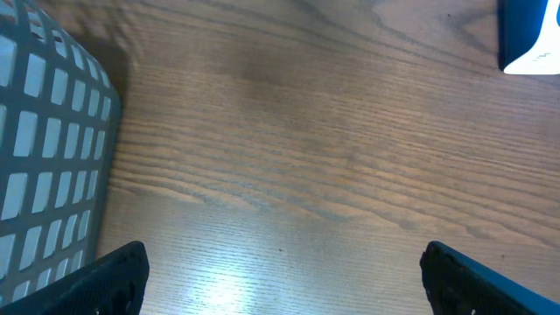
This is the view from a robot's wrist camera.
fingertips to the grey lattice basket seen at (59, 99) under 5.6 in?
no
